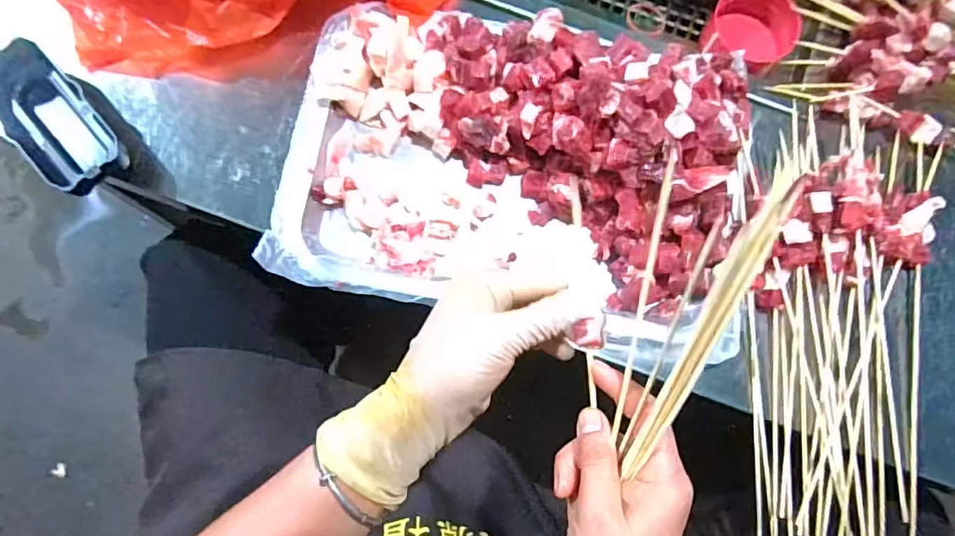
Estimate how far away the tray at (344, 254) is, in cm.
35.1
